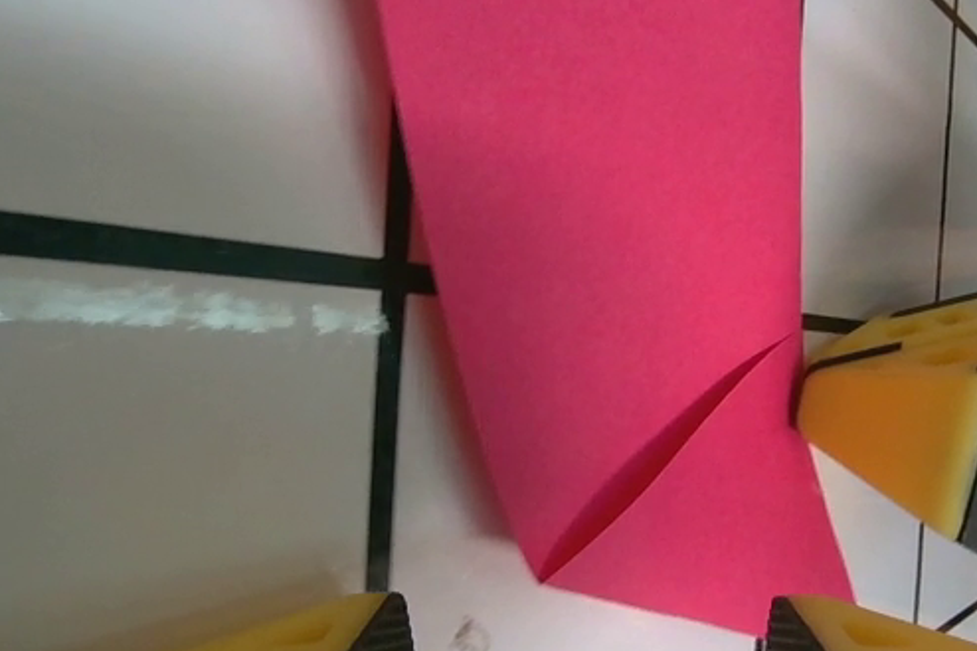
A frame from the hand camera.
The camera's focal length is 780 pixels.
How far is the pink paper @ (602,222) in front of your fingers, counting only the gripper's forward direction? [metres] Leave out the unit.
0.048

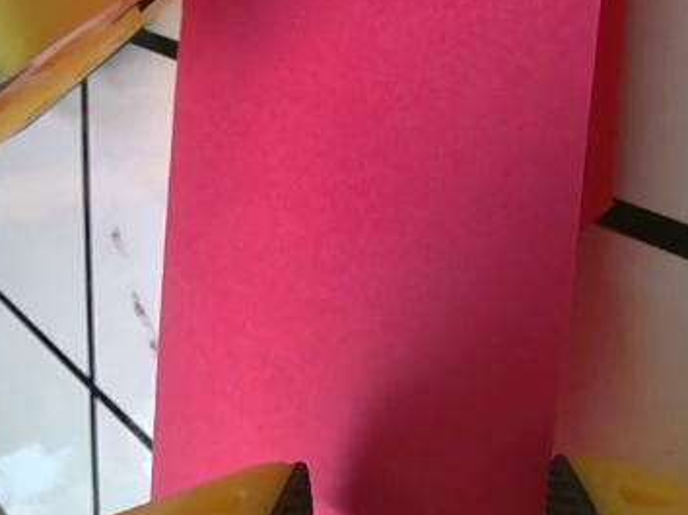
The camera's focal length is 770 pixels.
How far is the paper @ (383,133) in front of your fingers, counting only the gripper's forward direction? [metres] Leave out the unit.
0.036

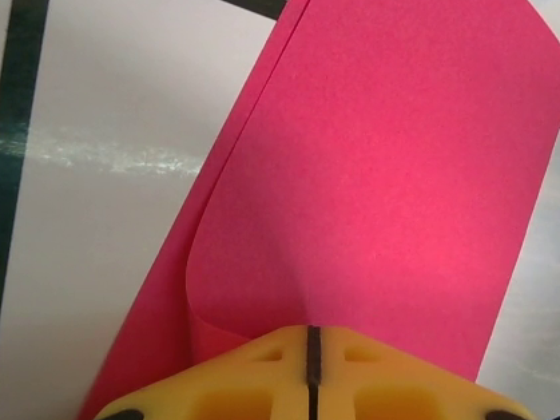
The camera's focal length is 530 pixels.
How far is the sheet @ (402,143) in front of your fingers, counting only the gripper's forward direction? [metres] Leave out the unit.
0.031

